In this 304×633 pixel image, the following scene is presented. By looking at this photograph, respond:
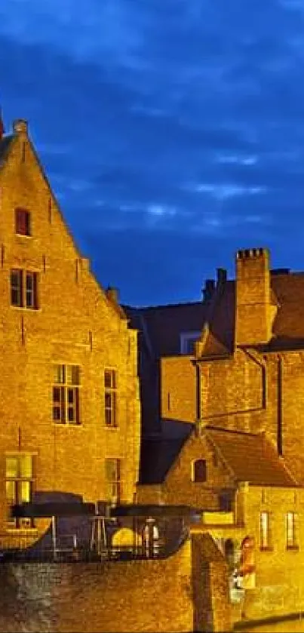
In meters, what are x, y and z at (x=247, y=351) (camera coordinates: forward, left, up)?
(52.25, -3.68, -1.34)

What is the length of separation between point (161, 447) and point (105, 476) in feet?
13.7

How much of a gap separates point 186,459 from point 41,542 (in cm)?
648

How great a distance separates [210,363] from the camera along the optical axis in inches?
2103

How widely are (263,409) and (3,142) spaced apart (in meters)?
14.3

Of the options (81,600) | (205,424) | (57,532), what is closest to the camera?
(81,600)

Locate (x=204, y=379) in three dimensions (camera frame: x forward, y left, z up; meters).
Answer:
(53.50, -2.06, -2.51)

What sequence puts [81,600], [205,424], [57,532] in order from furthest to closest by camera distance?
[205,424] > [57,532] > [81,600]

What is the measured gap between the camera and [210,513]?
44.4 meters

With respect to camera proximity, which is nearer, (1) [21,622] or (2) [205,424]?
(1) [21,622]

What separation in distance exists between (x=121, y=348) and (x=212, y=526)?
9453 mm

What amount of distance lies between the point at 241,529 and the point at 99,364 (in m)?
8.26

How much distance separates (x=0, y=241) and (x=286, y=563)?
50.3ft

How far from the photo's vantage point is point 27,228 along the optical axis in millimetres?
46844

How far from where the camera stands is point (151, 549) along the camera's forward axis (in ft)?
135

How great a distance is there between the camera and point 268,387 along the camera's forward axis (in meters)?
51.8

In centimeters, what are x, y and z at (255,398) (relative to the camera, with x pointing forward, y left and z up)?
(5206, -398, -317)

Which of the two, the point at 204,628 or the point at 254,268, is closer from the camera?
the point at 204,628

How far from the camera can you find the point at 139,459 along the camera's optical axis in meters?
51.1

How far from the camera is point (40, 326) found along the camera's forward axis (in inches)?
1843

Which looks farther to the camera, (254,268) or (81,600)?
(254,268)

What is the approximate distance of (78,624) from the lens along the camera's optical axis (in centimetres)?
3709

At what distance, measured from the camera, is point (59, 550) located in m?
40.4
